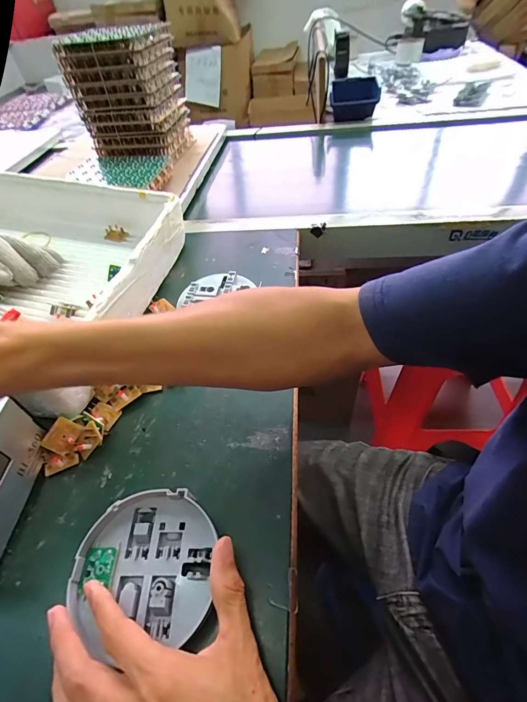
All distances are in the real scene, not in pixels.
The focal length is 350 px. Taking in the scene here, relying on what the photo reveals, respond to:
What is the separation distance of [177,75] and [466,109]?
2.311 ft

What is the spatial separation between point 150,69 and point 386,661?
0.93 meters

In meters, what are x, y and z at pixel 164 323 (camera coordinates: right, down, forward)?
(-0.065, -0.018, 0.231)

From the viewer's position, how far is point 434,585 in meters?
0.39

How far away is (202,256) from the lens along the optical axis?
528 millimetres

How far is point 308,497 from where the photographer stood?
21.77 inches

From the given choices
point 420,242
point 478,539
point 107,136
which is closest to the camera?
point 478,539

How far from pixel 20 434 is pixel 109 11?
2.31 meters

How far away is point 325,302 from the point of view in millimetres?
267

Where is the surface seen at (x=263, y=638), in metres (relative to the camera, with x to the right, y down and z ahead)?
(0.000, 0.190, 0.232)

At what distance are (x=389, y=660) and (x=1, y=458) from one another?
448mm

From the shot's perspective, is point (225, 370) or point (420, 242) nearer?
point (225, 370)

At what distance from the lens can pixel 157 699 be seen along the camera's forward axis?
18.4 cm

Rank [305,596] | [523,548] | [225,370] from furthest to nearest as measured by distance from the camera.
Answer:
[305,596], [523,548], [225,370]

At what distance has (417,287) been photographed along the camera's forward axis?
232mm

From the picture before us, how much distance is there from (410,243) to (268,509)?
0.47 m

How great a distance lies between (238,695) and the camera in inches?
7.43

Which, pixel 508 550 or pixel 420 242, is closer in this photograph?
pixel 508 550

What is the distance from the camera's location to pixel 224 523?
286 millimetres

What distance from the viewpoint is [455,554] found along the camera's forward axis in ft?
1.23

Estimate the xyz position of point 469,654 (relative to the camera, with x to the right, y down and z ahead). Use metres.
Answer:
(0.188, 0.277, 0.321)

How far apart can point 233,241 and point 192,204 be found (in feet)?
0.57

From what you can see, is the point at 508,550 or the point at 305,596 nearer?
the point at 508,550
